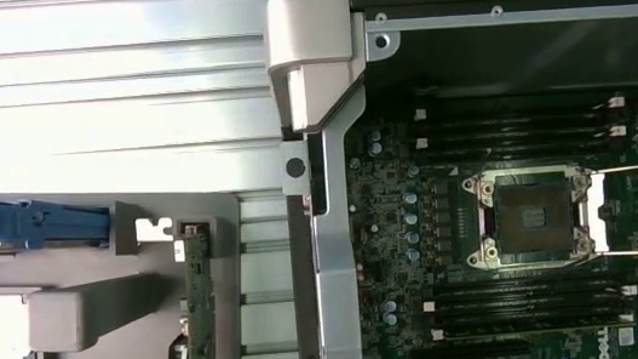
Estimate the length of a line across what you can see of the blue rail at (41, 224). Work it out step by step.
Actual span ≈ 2.4 cm
Edge pixels: (41, 201), (41, 248)
Span in the image = 248 - 201 = 47 px
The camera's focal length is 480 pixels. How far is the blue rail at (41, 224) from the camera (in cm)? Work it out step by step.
Depth = focal length × actual span / span in the image = 480 × 2.4 / 47 = 24.5 cm
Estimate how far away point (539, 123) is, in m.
0.349
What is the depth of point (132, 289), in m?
0.311
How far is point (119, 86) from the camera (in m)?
0.366
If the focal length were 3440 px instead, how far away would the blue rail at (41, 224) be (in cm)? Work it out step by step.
Depth = focal length × actual span / span in the image = 3440 × 2.4 / 47 = 175.7 cm
